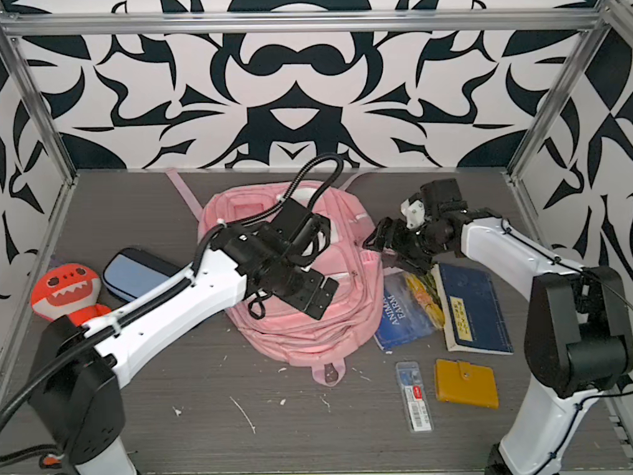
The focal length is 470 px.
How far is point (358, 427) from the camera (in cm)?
83.5
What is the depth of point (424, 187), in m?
0.829
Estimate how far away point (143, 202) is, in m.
1.212
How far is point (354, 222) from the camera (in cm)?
109.1
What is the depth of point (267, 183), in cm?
114.1
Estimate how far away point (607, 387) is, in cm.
53.4
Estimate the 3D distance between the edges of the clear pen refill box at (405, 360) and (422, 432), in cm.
12.7
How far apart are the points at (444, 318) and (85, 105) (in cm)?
95.0
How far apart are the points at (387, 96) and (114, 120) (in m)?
0.667
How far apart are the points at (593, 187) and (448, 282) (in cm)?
37.1
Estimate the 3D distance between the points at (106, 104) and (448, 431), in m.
1.009
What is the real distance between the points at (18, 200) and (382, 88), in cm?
87.3
